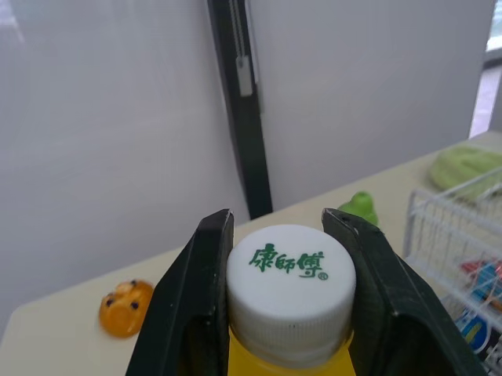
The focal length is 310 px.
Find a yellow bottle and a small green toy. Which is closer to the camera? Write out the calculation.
Yellow bottle: at (292, 274), depth ~ 7.1 cm
Small green toy: at (359, 207), depth ~ 50.8 cm
Depths: 7.1 < 50.8
Closer to the camera: yellow bottle
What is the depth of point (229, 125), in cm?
71.2
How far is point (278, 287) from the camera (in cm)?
6.9
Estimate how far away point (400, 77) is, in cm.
81.4
